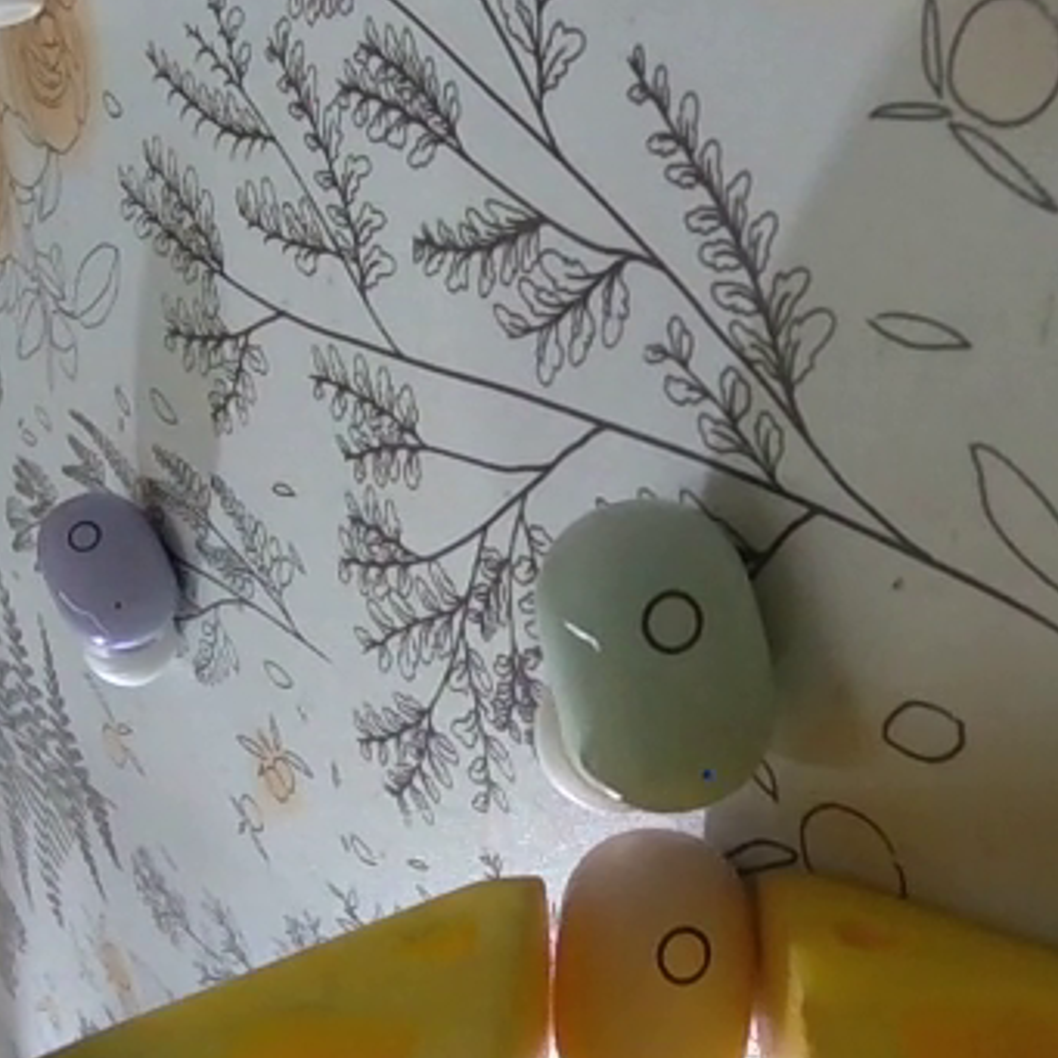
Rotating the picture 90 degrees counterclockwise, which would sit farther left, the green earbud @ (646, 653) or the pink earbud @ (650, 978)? the green earbud
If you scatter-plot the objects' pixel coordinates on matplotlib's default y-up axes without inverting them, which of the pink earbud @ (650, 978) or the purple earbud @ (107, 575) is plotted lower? the purple earbud
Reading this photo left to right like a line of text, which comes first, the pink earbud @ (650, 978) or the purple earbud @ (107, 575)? the purple earbud
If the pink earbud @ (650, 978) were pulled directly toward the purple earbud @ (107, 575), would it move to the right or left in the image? left
